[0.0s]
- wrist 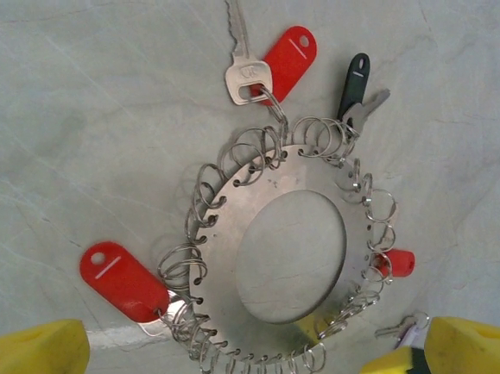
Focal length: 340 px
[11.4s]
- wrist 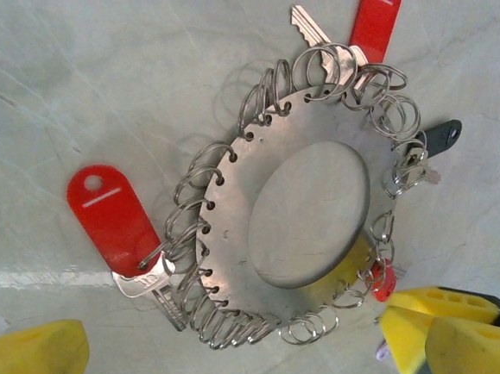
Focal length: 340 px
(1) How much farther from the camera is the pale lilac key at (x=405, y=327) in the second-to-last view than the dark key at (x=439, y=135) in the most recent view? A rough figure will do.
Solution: 7cm
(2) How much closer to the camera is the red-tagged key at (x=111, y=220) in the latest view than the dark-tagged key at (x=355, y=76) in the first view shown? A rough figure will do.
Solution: 7cm
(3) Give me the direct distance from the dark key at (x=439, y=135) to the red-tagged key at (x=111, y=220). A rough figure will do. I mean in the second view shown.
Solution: 21cm
